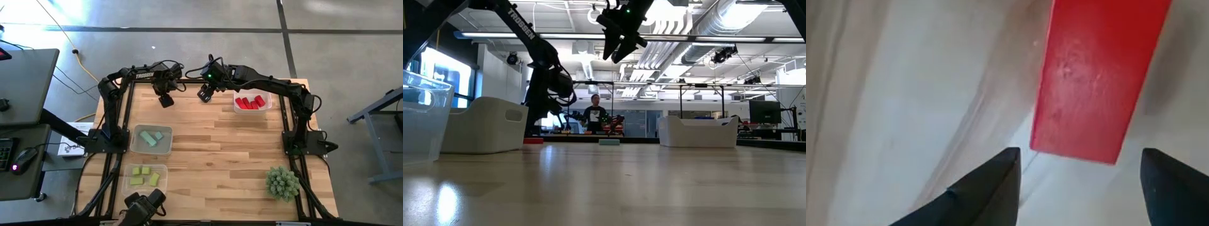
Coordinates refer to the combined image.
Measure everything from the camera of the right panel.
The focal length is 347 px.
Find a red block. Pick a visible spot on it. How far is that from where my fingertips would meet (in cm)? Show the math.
Where the fingertips would meet: pixel (1087, 166), depth ≈ 11.0 cm
Red block: pixel (1101, 61), depth ≈ 9.6 cm
Ahead = object depth - fingertip depth = 9.6 - 11.0 = -1.4 cm
Right of the fingertips ≈ 0.3 cm
Down from the fingertips ≈ -3.1 cm
Distance = sqrt(ahead^2 + right^2 + down^2) = sqrt((-1.4)^2 + 0.3^2 + (-3.1)^2) = 3.4 cm
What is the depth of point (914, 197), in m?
0.158
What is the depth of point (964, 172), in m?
0.145
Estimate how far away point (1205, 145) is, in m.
0.124
